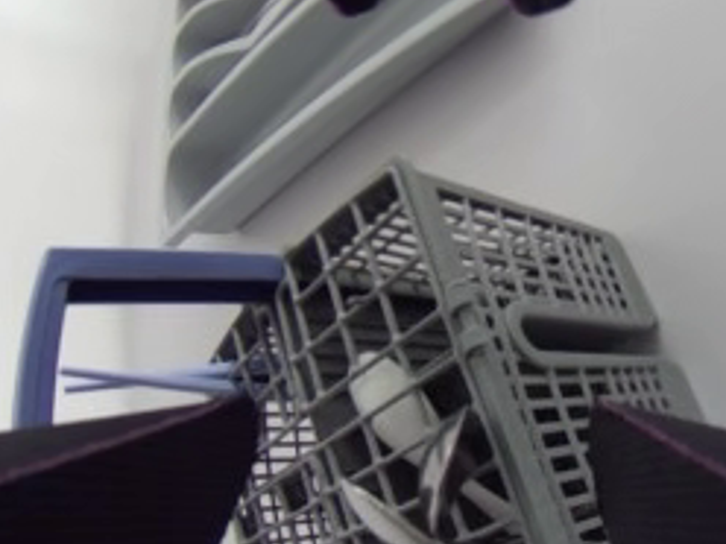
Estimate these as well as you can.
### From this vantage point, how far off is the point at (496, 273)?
Maybe 20 centimeters.

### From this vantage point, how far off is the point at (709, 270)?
Maybe 23 centimeters.

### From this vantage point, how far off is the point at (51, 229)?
Maybe 77 centimeters.

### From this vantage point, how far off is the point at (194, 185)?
Maybe 55 centimeters.

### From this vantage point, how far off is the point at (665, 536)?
Maybe 7 centimeters.

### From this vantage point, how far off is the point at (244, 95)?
Maybe 48 centimeters.

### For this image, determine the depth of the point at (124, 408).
It's roughly 73 centimeters from the lens.

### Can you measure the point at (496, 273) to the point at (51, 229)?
They're about 72 centimeters apart.

